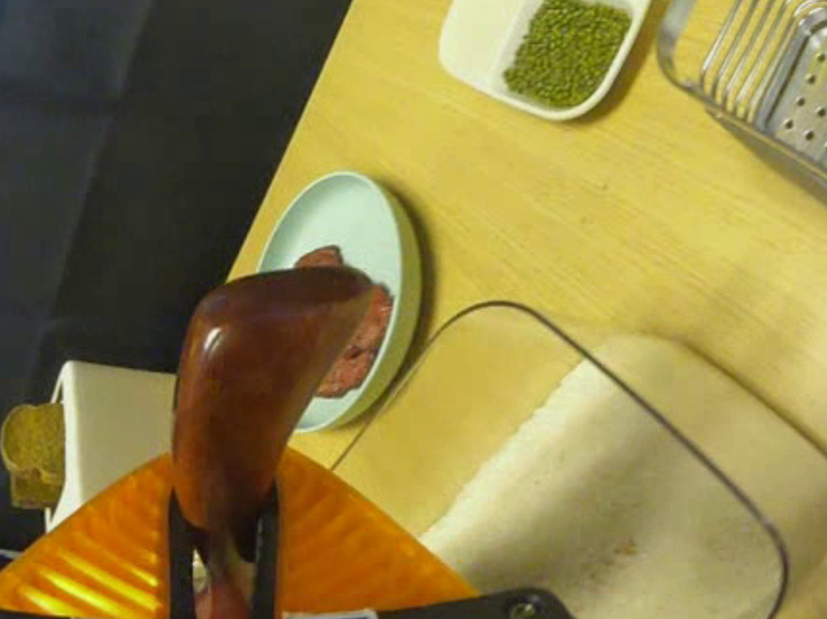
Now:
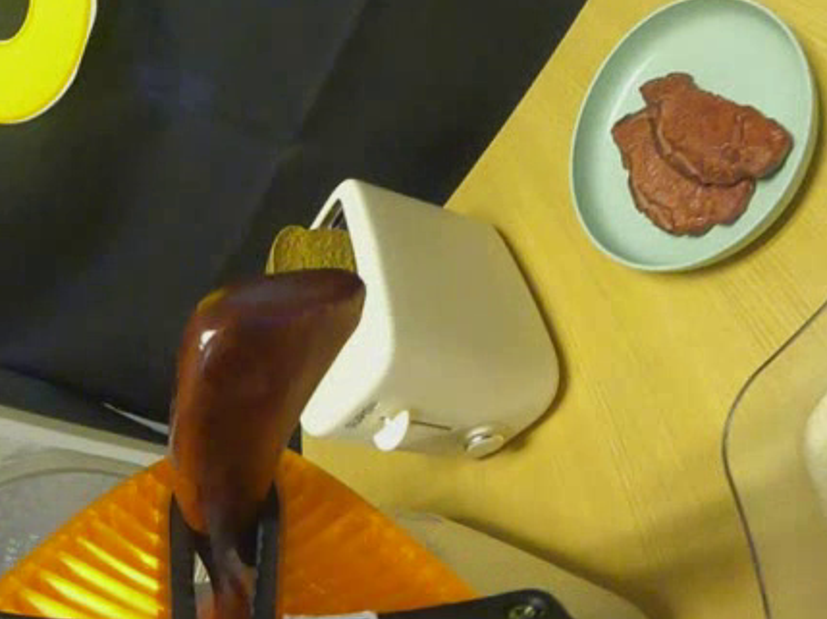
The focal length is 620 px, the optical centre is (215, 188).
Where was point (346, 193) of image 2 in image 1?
[66, 374]
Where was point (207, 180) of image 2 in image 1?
out of view
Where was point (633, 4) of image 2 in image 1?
[303, 172]
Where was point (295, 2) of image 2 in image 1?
[21, 194]
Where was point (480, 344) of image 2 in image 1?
hidden
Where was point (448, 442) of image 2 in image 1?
hidden
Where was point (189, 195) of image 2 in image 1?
out of view
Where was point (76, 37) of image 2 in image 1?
out of view
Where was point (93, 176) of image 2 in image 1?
out of view
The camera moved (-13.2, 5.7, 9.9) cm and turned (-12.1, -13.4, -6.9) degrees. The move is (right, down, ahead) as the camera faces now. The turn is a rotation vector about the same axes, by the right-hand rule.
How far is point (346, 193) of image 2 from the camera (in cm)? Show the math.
Match in image 1: (66, 374)
Lens distortion: too large to triangulate
Depth ≈ 50.1 cm
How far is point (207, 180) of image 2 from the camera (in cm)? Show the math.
Match in image 1: out of view, so can't triangulate
Depth ≈ 75.9 cm
